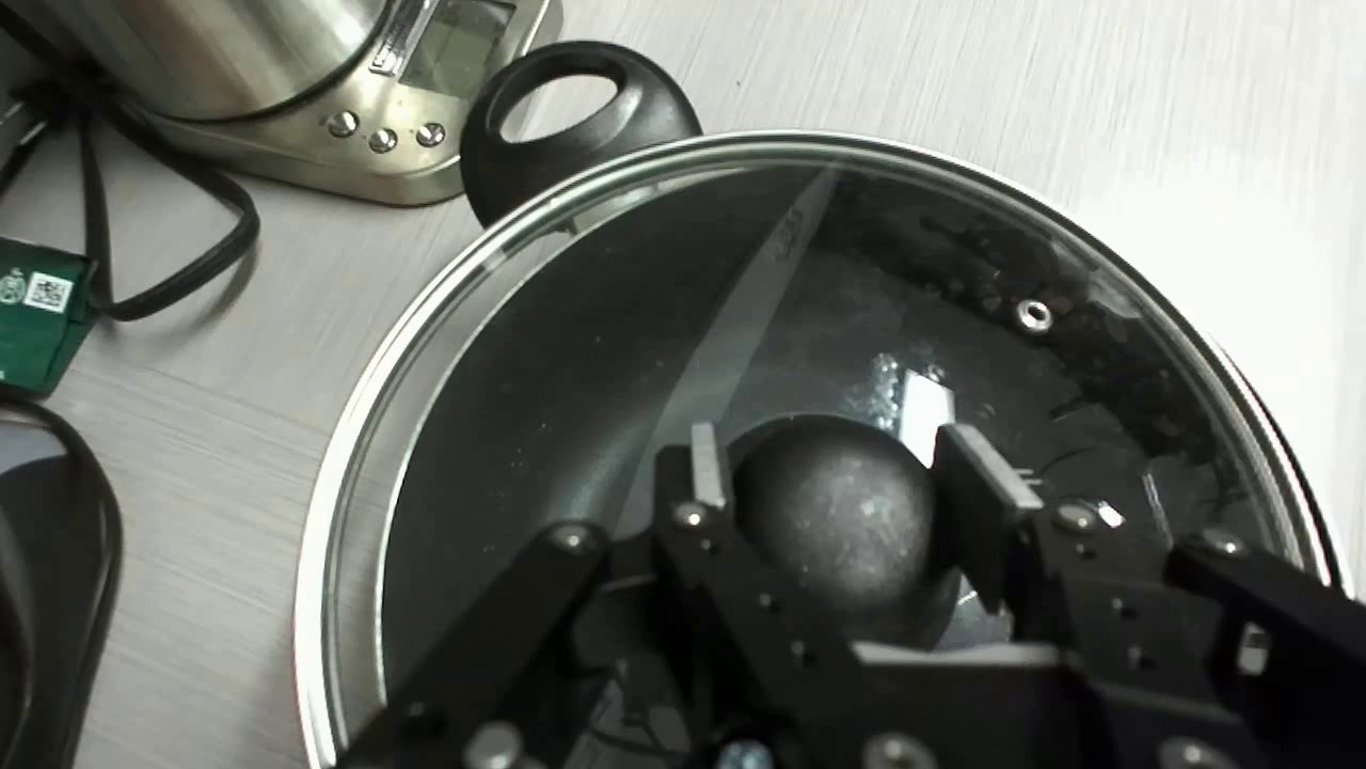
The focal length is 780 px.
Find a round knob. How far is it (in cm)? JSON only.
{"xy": [838, 523], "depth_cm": 15.3}
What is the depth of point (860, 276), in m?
0.226
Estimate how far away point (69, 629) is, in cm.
30.9
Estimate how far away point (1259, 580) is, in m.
0.110
